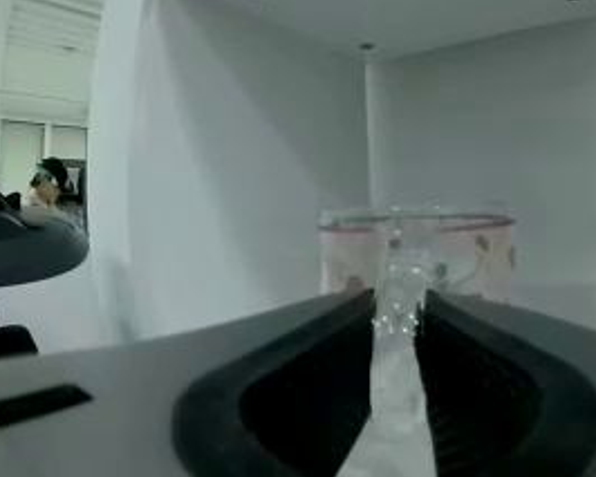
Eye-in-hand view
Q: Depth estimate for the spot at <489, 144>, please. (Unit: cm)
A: 25.4
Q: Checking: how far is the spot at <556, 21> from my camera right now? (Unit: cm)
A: 17.8
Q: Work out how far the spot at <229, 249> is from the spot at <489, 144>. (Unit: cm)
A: 22.6
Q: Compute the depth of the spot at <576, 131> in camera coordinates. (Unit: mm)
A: 196
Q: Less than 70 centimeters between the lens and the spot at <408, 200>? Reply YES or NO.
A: YES
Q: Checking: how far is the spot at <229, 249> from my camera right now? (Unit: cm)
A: 23.3
